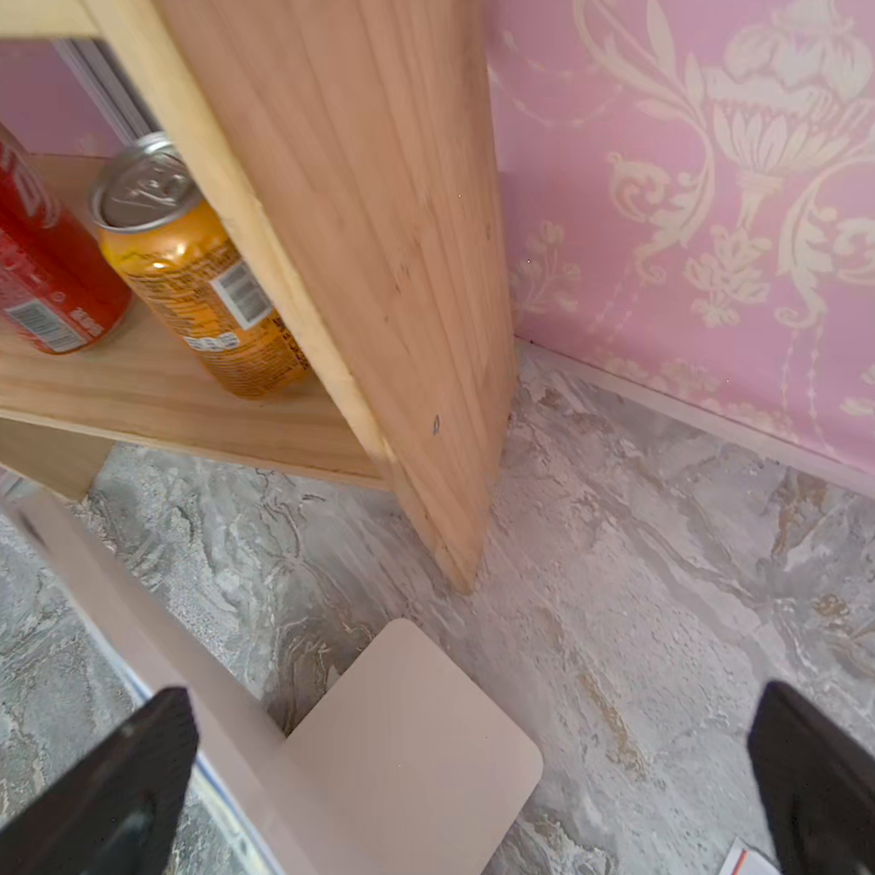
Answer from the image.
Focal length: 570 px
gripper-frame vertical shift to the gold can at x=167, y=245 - up: 0.04 m
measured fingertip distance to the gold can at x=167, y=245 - 0.20 m
